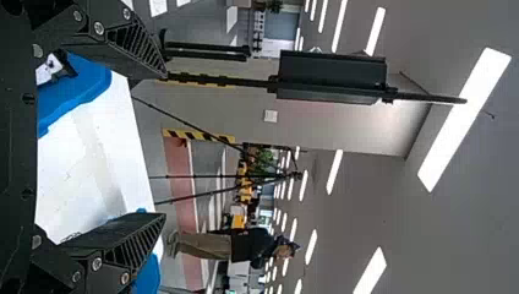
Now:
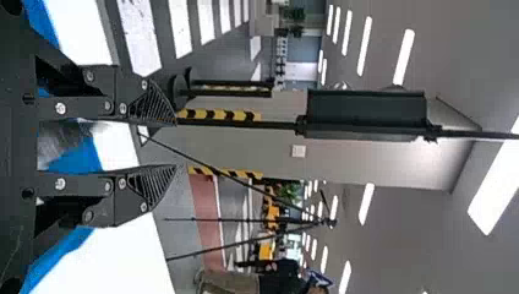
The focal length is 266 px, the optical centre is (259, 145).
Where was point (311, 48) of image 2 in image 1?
[289, 25]
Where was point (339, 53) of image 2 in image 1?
[316, 30]
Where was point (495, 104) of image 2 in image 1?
[446, 78]
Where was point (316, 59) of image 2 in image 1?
[293, 37]
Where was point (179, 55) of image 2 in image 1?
[154, 13]
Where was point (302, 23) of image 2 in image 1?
out of view
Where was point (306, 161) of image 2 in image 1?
[277, 126]
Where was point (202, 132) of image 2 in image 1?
[180, 94]
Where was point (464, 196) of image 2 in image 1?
[416, 161]
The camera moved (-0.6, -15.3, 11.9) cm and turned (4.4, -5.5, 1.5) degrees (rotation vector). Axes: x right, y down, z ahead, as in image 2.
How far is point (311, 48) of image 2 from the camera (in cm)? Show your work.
Match in image 1: (289, 25)
Lens distortion: small
Without the rotation = (289, 25) rotated by (-4.4, 5.5, -1.5) degrees = (311, 46)
Disparity in y = 46 - 48 = -2 px, too small to triangulate
Depth by eye: about 1134.0 cm
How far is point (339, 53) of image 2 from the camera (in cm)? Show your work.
Match in image 1: (316, 30)
Lens distortion: small
Without the rotation = (316, 30) rotated by (-4.4, 5.5, -1.5) degrees = (338, 49)
Disparity in y = 49 - 53 = -4 px, too small to triangulate
Depth by eye: about 816.2 cm
